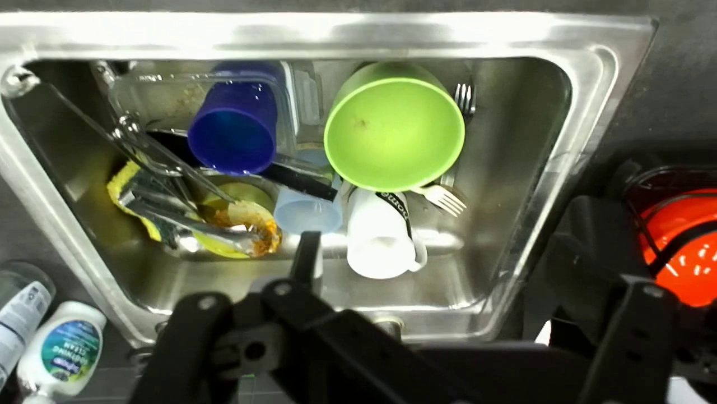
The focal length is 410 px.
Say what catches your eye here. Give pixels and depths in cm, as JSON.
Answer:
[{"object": "blue cup", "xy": [238, 124], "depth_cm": 41.9}, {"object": "steel sink", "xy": [391, 37], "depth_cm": 30.2}, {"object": "white mug", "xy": [381, 240], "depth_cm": 52.6}, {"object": "green bowl", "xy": [395, 134], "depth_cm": 47.8}]

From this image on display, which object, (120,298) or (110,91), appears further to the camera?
(120,298)

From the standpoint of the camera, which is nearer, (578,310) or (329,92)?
(578,310)

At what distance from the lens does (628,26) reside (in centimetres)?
30.1

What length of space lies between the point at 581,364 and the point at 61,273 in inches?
23.33

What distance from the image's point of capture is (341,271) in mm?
609

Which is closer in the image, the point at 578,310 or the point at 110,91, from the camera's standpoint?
the point at 578,310

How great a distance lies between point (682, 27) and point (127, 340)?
74.1 centimetres

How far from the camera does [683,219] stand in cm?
33.0

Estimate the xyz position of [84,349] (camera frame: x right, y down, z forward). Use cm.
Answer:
(-34.4, 18.5, 51.5)

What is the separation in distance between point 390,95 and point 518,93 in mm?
136

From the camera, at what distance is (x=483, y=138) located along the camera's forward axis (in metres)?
0.515

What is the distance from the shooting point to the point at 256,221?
0.565 meters

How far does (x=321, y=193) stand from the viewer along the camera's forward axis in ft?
1.473

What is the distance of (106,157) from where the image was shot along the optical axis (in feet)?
1.555

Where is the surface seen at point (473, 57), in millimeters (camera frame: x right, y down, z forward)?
(88, -111, 316)

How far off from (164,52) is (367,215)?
0.304 meters

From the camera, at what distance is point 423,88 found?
1.378 ft
